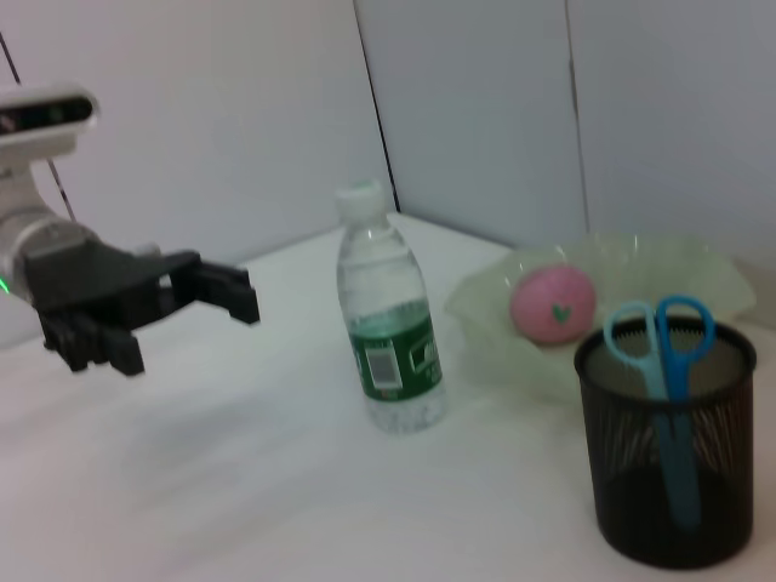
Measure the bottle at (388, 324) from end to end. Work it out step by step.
True size ≈ 17.8 cm
Edges: (361, 186), (410, 432)
Apparent size = √((410 - 361)² + (432 - 186)²) = 251 px
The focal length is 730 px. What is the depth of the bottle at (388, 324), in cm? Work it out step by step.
Depth = focal length · true size / apparent size = 730 · 17.8 / 251 = 51.8 cm
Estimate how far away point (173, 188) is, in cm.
90.0
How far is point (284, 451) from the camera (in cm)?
53.4
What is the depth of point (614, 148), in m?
0.63
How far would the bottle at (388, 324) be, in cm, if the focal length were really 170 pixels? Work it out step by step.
Depth = focal length · true size / apparent size = 170 · 17.8 / 251 = 12.1 cm
